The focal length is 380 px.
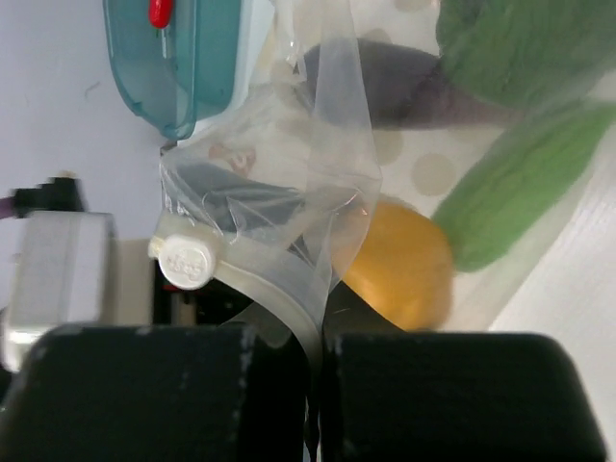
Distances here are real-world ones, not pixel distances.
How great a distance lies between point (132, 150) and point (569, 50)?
67.8cm

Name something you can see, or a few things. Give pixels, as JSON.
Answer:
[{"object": "zipper", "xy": [275, 284]}, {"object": "zip-top bag", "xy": [328, 183]}, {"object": "purple eggplant", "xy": [405, 81]}]

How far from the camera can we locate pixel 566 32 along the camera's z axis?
0.250 meters

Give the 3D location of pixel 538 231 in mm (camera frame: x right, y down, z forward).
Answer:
(191, 23, 308)

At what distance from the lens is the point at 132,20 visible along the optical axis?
58.5 cm

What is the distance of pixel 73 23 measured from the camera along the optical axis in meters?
0.556

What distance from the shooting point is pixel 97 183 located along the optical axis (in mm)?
686

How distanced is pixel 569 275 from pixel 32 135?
72.3cm

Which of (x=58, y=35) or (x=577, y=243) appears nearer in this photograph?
(x=577, y=243)

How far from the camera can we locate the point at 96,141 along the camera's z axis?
0.652 metres

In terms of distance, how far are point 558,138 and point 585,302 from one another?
0.496 ft

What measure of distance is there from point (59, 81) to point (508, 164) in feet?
2.048

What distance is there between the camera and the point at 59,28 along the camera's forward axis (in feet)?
1.792

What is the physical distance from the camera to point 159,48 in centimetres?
61.6

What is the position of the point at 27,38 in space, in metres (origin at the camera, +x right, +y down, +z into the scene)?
(-0.389, -0.225, 0.527)

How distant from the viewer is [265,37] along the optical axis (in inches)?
19.01

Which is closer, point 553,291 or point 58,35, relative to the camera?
point 553,291

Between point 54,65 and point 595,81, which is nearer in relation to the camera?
point 595,81
